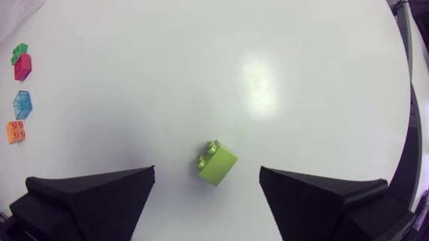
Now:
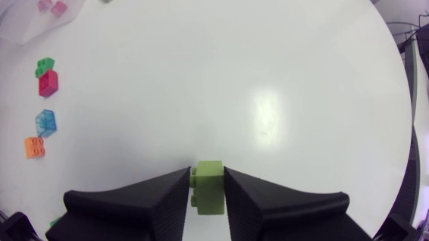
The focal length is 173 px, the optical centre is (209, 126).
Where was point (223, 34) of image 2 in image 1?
out of view
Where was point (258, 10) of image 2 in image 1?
out of view
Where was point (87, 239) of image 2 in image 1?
on the gripper
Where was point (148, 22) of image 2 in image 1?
out of view
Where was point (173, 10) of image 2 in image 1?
out of view
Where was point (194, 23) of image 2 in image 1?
out of view
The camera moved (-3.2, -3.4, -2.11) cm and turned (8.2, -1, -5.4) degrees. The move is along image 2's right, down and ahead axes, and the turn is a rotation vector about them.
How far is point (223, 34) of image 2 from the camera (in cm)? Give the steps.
In image 1: out of view, so can't triangulate
Depth by eye ≈ 19.7 cm
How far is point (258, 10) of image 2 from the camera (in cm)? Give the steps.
In image 1: out of view, so can't triangulate
Depth by eye ≈ 20.2 cm
